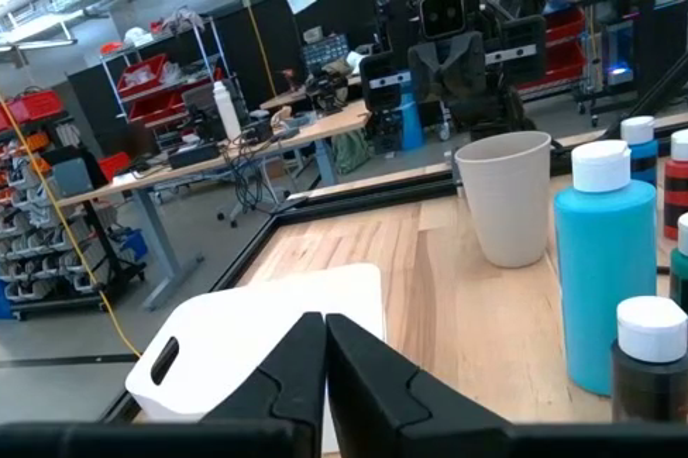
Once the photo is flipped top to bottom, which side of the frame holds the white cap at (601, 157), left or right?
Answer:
right
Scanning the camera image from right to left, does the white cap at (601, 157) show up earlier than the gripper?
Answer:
yes
